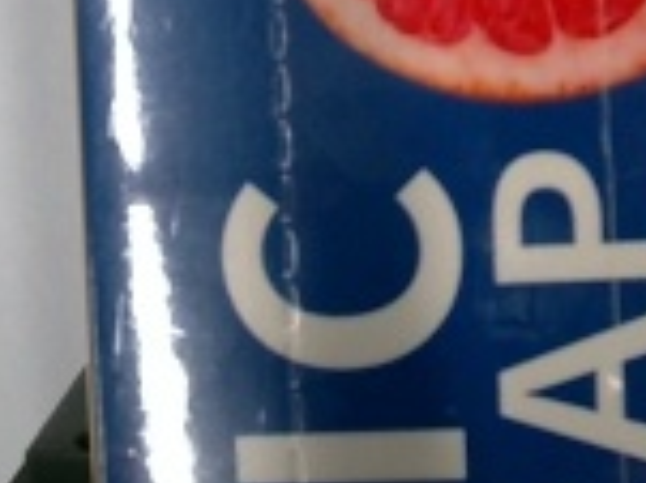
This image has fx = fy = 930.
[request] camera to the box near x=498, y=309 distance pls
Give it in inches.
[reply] approximately 3 in
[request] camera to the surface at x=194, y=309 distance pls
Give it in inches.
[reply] approximately 3 in
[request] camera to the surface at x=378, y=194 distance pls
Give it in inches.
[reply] approximately 3 in
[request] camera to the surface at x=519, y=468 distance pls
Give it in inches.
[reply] approximately 3 in
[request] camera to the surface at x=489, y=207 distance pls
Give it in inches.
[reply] approximately 3 in
